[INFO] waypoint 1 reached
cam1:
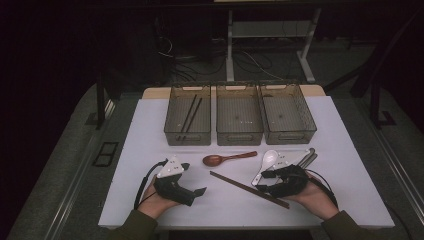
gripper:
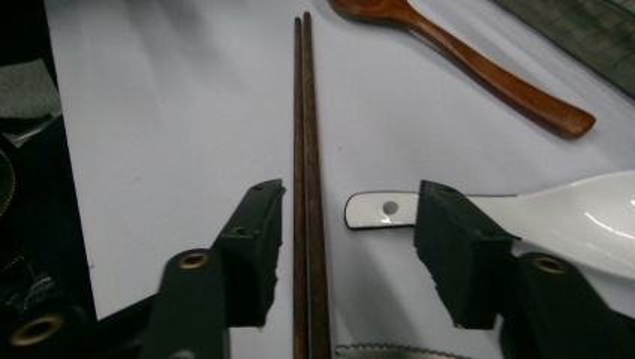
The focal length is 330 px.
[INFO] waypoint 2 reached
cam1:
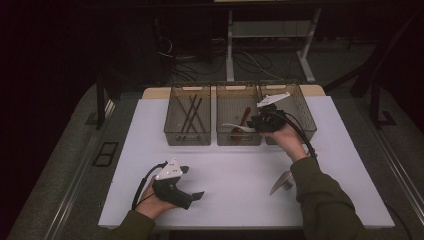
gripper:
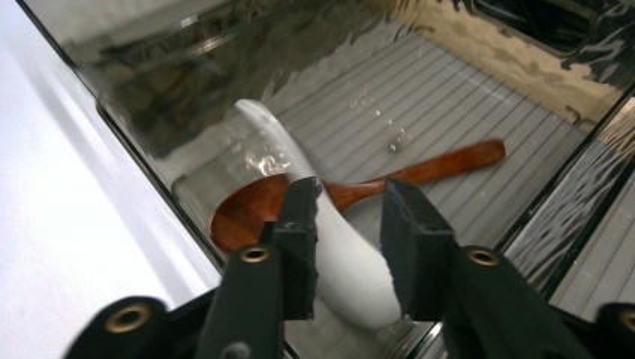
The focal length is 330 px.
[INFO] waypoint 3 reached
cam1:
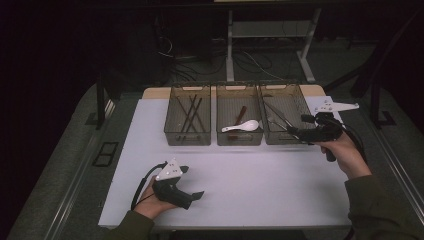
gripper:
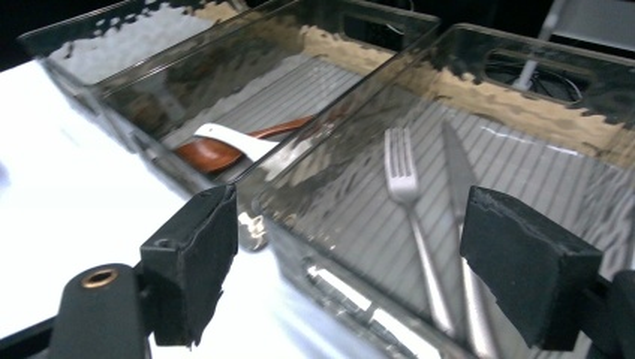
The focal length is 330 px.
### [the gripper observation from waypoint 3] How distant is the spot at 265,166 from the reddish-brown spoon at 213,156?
About 108 mm

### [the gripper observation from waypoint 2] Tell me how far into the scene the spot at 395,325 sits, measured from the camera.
About 159 mm

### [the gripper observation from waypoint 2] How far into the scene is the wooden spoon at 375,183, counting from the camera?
About 188 mm

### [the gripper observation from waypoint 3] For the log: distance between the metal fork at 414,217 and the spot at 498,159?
About 101 mm

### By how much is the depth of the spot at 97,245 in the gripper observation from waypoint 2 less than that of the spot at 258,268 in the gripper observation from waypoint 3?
43 mm

